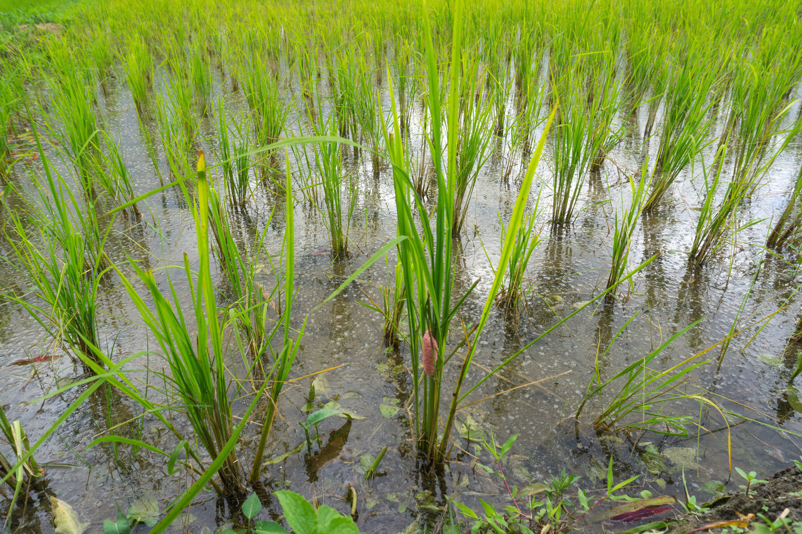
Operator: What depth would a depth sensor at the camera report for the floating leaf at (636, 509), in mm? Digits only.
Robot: 618
